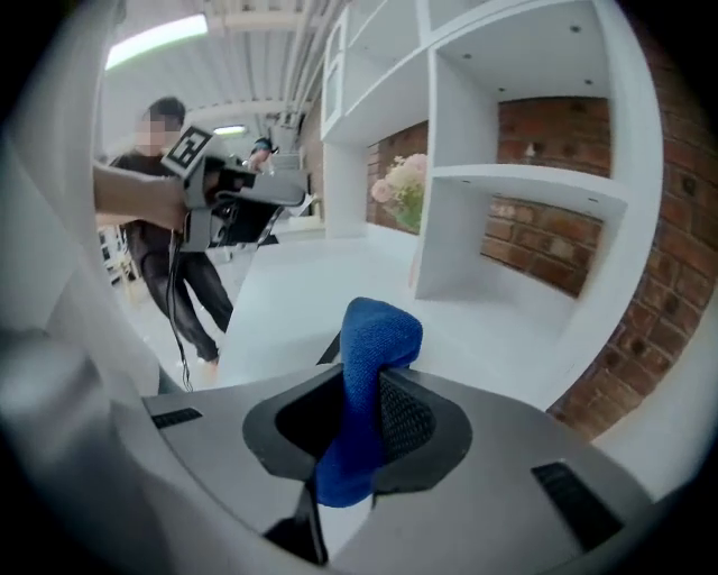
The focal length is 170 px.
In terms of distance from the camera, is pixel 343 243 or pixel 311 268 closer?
pixel 311 268

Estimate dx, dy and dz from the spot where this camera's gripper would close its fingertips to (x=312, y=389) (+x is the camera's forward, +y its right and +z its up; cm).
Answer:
(-3.5, -1.7, 0.3)

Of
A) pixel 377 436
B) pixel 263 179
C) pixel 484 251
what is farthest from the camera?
pixel 484 251

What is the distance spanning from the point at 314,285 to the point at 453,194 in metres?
0.354

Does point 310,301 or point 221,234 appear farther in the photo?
point 310,301

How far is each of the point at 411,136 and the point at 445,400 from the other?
2.913ft

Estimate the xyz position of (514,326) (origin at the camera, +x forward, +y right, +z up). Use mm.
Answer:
(268, 305, -85)

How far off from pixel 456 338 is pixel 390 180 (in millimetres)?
299

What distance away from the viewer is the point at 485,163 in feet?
0.877

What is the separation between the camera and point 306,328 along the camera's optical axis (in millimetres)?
266

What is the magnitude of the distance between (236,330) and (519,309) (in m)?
0.597

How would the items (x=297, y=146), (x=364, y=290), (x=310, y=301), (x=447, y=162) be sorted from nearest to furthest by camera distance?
(x=447, y=162) → (x=310, y=301) → (x=364, y=290) → (x=297, y=146)

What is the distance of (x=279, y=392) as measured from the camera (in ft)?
0.216

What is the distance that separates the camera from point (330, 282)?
419mm

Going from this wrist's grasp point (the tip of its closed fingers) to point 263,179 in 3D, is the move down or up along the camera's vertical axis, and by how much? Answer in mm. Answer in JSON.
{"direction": "up", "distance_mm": 165}

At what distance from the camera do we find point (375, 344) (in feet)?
0.341

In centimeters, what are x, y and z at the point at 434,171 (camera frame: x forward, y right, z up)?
(23.0, 11.6, 17.9)

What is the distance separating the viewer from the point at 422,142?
550 mm

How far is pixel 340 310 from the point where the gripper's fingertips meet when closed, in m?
0.211

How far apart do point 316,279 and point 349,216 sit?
23.32 inches

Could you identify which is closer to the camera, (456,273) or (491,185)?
(491,185)

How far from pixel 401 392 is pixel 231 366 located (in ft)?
0.769

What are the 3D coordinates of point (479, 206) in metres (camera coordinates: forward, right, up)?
(0.307, 0.254, 0.168)

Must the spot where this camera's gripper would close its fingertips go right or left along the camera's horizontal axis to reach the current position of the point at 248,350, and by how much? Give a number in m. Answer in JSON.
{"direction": "left", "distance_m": 0.160}

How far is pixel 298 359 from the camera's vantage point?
0.684ft

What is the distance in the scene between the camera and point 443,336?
259 millimetres

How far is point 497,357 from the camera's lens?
0.209 metres
